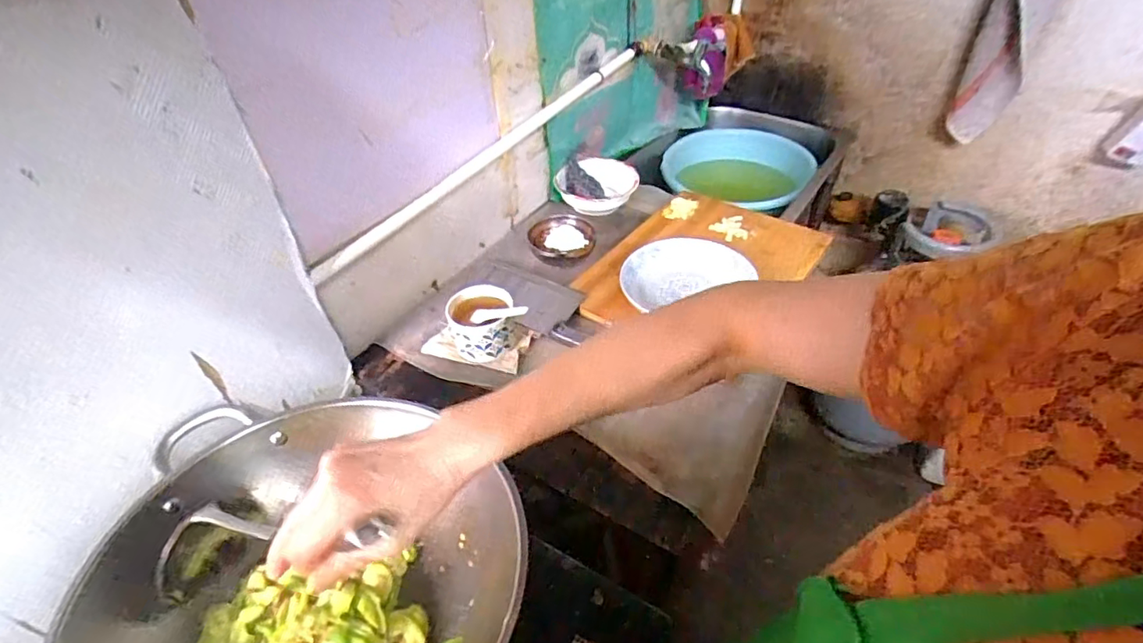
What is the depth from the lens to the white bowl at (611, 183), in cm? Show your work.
Opposite edges: (553, 184), (640, 184)
Physical size across the line of sight ≈ 16.5 cm
Apparent size = 640 - 553 = 87 px
Focal length ≈ 560 px
Distance = focal length * physical size / apparent size = 560 * 16.5 / 87 = 106.2 cm
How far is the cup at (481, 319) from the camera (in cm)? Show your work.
Opposite edges: (502, 287), (462, 358)
Physical size across the line of sight ≈ 11.1 cm
Apparent size = sqrt((502 - 462)^2 + (358 - 287)^2) = 81 px
Distance = focal length * physical size / apparent size = 560 * 11.1 / 81 = 76.7 cm
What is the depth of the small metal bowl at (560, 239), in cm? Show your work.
Opposite edges: (527, 236), (594, 236)
Physical size across the line of sight ≈ 11.2 cm
Apparent size = 594 - 527 = 67 px
Distance = focal length * physical size / apparent size = 560 * 11.2 / 67 = 93.6 cm
